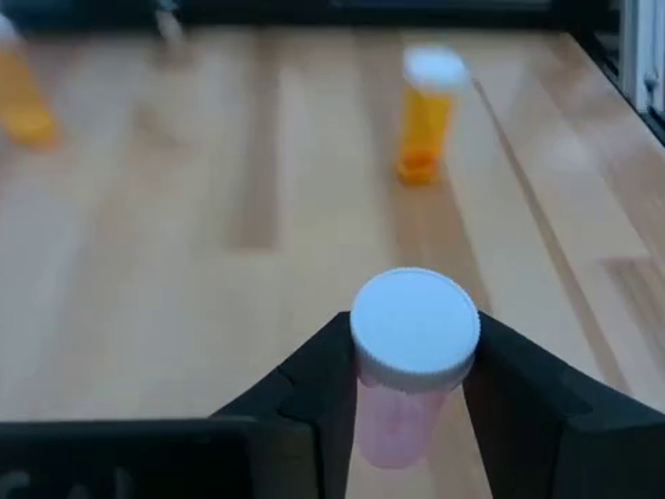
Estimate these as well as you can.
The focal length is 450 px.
Where along the depth axis is the point at x=135, y=190, counting from the camera?
Options: 80.1 cm | 151.4 cm | 22.4 cm | 42.4 cm
22.4 cm
How far is the point at x=160, y=404 from me, looking through this camera?
Options: 28.3 cm | 8.6 cm | 51.3 cm | 15.6 cm
15.6 cm
Estimate how far from the lens the point at x=193, y=96 is.
Options: 27.9 cm | 19.8 cm | 39.3 cm
27.9 cm
Give the depth of the point at x=38, y=36 relative to the camera.
Options: 16.9 cm | 32.2 cm
32.2 cm
Quick one: depth of the point at x=191, y=171?
Options: 44.3 cm | 23.4 cm
23.4 cm
Who's closer to the camera, the point at x=191, y=150 or the point at x=65, y=313?
Options: the point at x=65, y=313 | the point at x=191, y=150
the point at x=65, y=313
Calculate the distance from the point at x=135, y=190 to the point at x=191, y=150.
Options: 2.3 cm | 3.8 cm | 1.4 cm
3.8 cm
